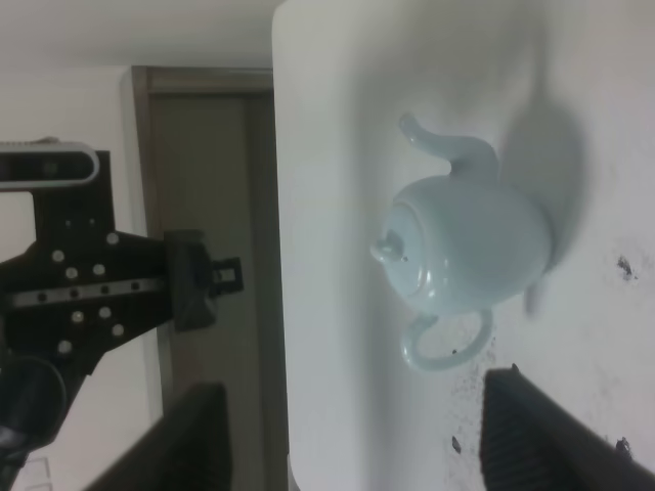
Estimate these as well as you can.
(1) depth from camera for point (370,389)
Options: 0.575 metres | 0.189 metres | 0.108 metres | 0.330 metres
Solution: 0.575 metres
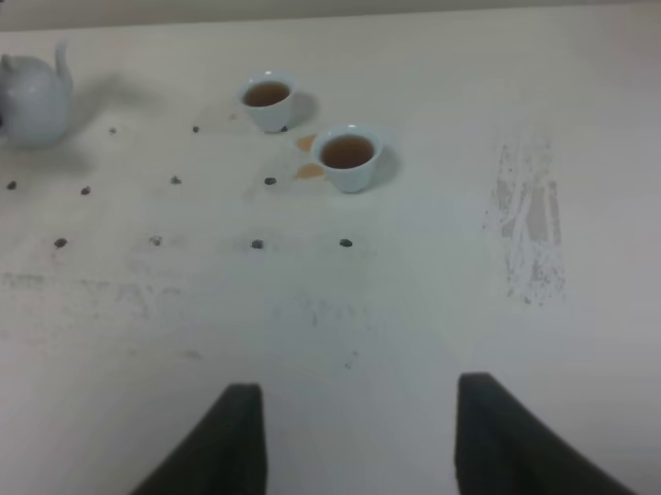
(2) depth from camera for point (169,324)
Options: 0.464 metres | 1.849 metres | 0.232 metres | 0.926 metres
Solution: 0.464 metres
